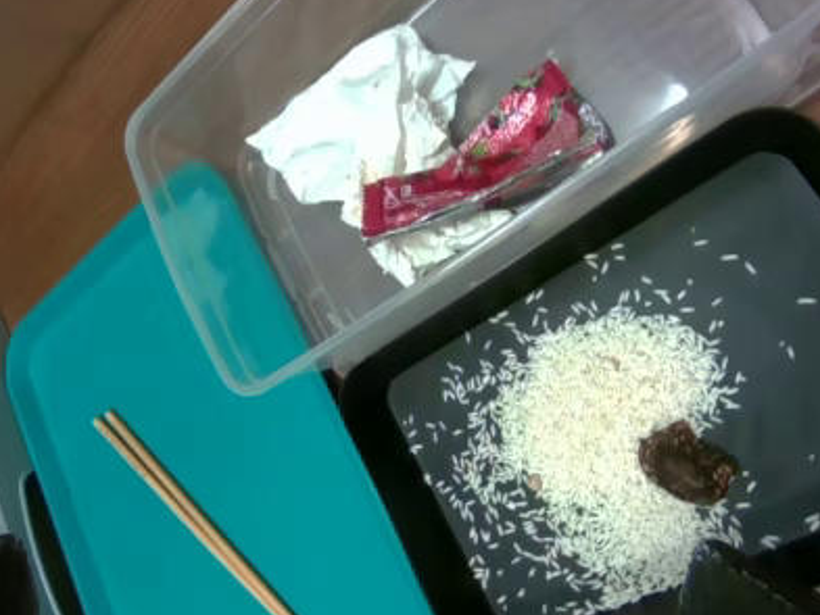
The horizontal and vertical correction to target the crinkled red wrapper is 9 centimetres to the right and 1 centimetre up.
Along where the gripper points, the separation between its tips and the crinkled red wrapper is 29 centimetres.
